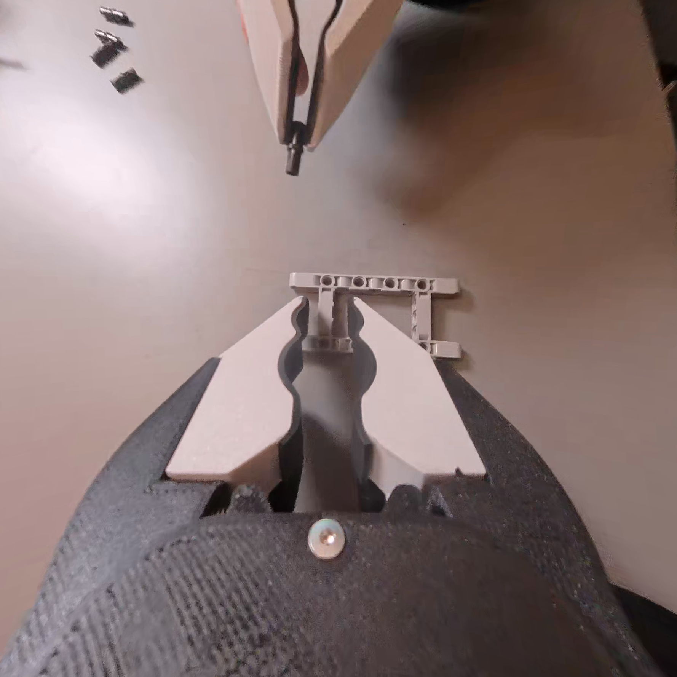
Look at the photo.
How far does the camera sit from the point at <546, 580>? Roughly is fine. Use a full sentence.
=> In camera coordinates, the point at <546, 580> has a depth of 5 cm.
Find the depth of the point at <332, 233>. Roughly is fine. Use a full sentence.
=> Looking through the camera, the point at <332, 233> is about 17 cm away.
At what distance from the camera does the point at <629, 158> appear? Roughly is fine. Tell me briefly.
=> The depth of the point at <629, 158> is 18 cm.
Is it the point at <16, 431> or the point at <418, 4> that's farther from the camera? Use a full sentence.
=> Checking the point at <16, 431> against the point at <418, 4>, the farther from the camera turns out to be the point at <418, 4>.
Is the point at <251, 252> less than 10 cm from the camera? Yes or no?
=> no
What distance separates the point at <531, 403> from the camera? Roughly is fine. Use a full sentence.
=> In camera coordinates, the point at <531, 403> has a depth of 16 cm.
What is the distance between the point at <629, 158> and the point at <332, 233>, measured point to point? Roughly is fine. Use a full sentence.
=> The direct distance between the point at <629, 158> and the point at <332, 233> works out to 18 cm.
